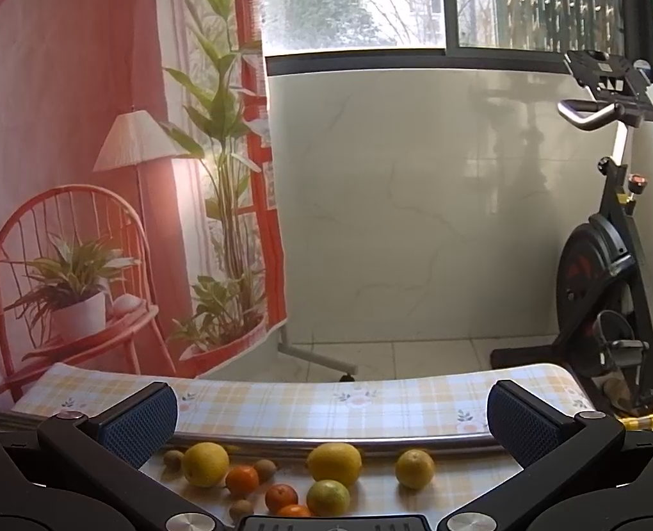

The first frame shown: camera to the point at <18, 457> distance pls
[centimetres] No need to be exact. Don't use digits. Seven centimetres.
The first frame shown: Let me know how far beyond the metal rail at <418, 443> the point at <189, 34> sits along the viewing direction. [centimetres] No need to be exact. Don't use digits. Fifty-two centimetres.
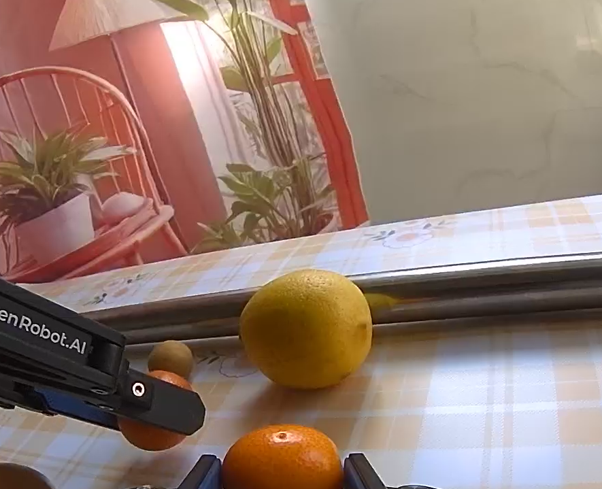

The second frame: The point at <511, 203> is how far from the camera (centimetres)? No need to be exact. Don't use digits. One hundred twenty-nine centimetres.
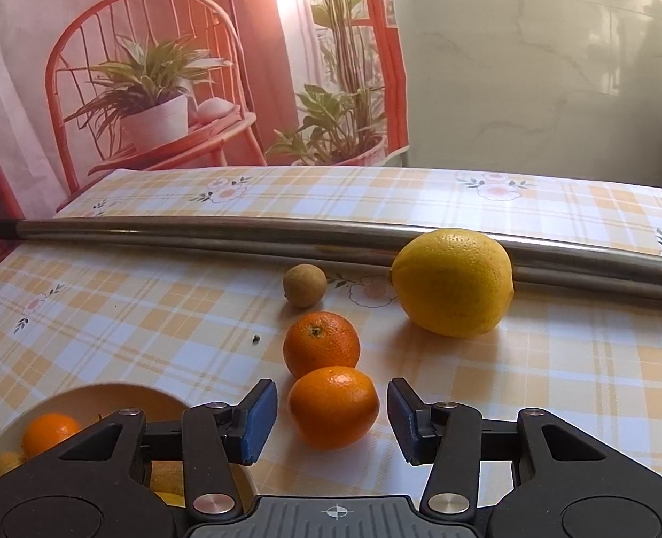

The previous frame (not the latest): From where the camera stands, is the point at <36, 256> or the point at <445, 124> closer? The point at <36, 256>.
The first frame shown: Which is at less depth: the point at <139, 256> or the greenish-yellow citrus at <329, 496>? The greenish-yellow citrus at <329, 496>.
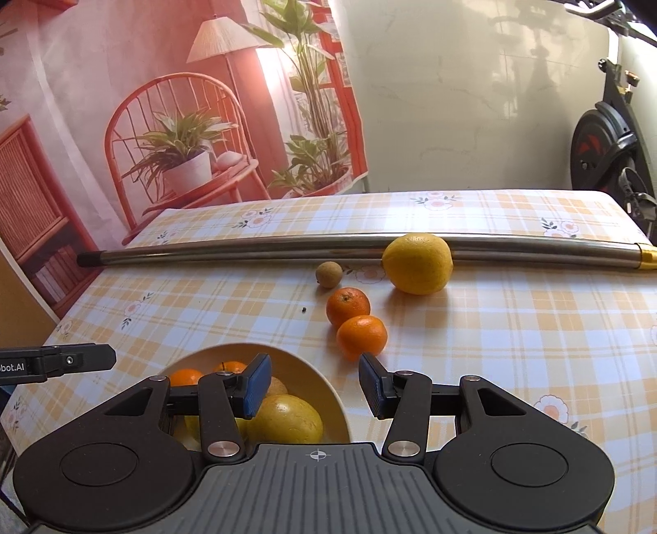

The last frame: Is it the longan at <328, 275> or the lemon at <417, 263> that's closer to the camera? The lemon.
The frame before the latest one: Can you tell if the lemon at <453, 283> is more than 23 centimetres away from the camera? No.
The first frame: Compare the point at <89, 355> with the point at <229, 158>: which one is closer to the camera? The point at <89, 355>.
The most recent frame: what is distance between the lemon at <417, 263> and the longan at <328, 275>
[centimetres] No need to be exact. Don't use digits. Nine centimetres.
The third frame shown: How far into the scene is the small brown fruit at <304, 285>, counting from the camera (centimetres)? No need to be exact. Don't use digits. Twenty-three centimetres.
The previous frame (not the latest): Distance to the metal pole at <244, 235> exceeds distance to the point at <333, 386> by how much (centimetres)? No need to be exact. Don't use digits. Thirteen centimetres.
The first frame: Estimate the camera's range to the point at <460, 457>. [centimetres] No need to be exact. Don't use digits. Fifty-six centimetres.
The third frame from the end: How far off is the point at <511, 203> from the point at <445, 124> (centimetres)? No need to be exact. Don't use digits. Twenty-seven centimetres.
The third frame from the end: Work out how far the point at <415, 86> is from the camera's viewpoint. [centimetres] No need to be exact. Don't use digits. One hundred twenty-six centimetres.
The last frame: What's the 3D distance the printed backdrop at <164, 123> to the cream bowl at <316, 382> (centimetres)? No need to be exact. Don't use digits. Seventy-six centimetres.
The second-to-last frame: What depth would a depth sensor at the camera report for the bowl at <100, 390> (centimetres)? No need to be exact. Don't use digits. Eighteen centimetres.
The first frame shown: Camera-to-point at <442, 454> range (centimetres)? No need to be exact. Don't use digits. Fifty-six centimetres.
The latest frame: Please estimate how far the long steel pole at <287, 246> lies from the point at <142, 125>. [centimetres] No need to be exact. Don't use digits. Fifty-nine centimetres.
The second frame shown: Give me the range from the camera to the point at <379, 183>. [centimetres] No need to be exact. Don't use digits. One hundred thirty-seven centimetres.
